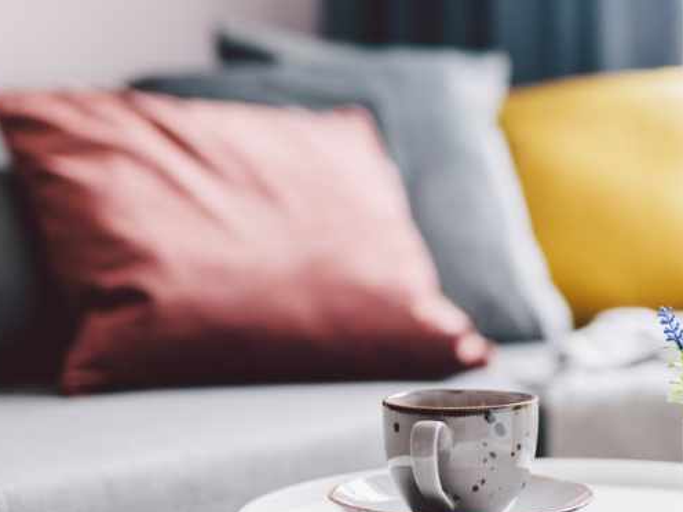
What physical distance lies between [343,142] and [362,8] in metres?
1.23

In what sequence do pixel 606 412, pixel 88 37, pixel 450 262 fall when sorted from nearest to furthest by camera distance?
pixel 606 412 < pixel 450 262 < pixel 88 37

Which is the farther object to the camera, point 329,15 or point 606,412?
point 329,15

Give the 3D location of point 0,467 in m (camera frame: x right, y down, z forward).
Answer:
(-0.30, 0.19, 1.19)

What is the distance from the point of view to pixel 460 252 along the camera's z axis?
1.97 meters

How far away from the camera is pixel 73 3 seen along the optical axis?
2558 millimetres

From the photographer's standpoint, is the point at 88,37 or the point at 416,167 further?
the point at 88,37

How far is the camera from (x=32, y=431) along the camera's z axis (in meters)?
1.36

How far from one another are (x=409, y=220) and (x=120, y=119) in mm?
425

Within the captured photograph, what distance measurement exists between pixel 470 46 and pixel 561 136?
2.19 feet

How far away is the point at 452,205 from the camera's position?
2.01 metres

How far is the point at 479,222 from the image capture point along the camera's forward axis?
2005 mm

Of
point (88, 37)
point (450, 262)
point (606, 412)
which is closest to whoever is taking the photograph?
point (606, 412)

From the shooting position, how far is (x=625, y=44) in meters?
2.71

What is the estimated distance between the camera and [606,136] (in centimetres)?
226

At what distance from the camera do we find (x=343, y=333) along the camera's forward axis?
65.4 inches

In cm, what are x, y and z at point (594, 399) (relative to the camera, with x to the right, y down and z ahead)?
(30, 17, 155)

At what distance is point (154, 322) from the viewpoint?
158 cm

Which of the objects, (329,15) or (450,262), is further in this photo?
(329,15)

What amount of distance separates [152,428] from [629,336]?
0.69 meters

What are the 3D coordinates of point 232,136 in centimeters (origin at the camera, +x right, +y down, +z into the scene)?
(-14, -16, 177)

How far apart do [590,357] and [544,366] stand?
3.2 inches

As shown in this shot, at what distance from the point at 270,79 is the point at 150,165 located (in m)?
0.42
